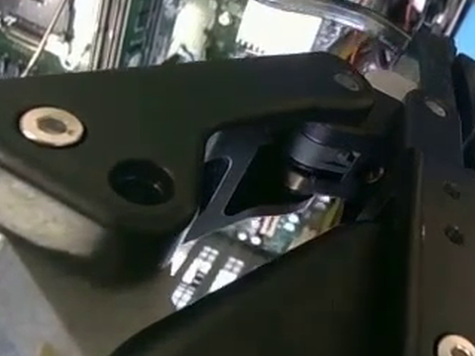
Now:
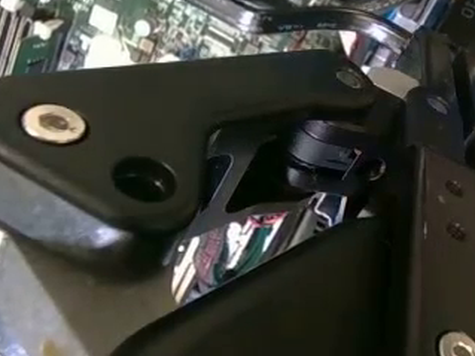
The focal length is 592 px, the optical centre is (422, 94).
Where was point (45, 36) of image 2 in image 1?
out of view
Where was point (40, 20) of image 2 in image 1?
out of view
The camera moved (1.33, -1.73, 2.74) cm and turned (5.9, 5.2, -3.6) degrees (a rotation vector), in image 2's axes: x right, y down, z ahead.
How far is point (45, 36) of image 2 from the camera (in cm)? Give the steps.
Match in image 1: out of view, so can't triangulate
Depth ≈ 30.1 cm
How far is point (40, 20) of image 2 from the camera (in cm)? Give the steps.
Match in image 1: out of view, so can't triangulate
Depth ≈ 30.4 cm
